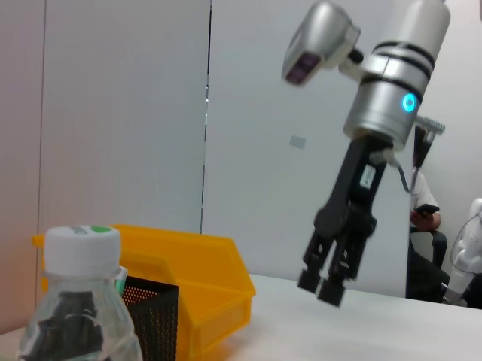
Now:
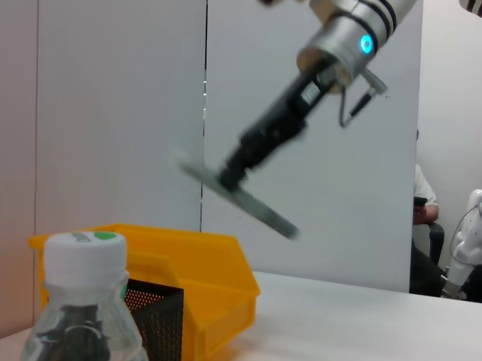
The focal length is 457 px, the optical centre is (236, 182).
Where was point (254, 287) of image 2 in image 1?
[250, 288]
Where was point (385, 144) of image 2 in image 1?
hidden
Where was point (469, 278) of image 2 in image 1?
[470, 286]
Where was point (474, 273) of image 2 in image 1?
[474, 281]
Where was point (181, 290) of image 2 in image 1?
[177, 287]
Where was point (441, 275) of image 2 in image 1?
[442, 283]
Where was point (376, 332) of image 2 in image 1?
[370, 335]
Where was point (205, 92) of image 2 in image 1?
[207, 98]
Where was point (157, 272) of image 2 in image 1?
[155, 270]
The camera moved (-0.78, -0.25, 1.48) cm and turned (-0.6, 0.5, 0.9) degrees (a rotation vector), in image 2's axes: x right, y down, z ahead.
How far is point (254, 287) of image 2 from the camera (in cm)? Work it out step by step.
In image 1: (250, 288)
Lens distortion: small
Corrected for the turn = (250, 288) rotated by (0.6, -0.5, -0.9) degrees = (248, 283)
Disparity in x = 248 - 254 = -6 px, too small to triangulate
Depth by eye ≈ 53.3 cm
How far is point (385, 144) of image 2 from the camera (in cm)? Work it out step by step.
In image 1: hidden, so can't triangulate
Depth by eye ≈ 80.9 cm
